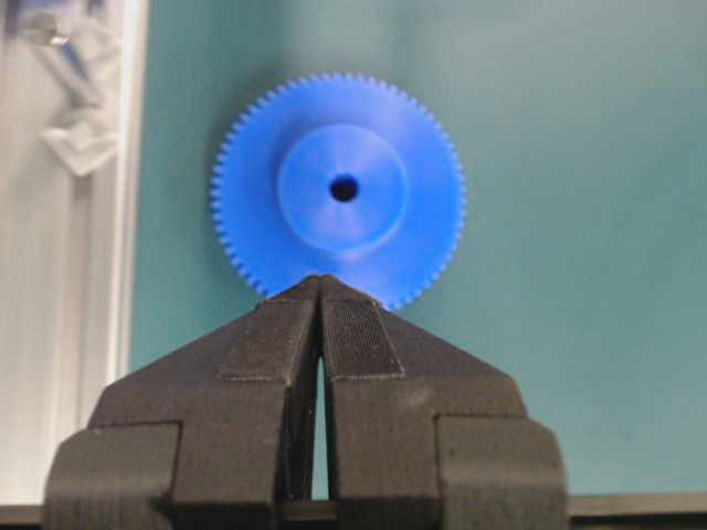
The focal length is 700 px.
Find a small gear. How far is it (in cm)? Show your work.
Location: (339, 191)
Edge pixels: (213, 175), (465, 201)
Apparent size = √((465 − 213)² + (201 − 175)²) = 253 px
Real size ≈ 10.5 cm
Depth = focal length × real size / apparent size = 700 × 10.5 / 253 = 29.1 cm
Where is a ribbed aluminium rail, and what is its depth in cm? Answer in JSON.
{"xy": [55, 332], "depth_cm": 25.9}
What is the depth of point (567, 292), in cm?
30.7
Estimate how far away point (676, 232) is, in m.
0.316
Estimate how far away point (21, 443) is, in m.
0.250
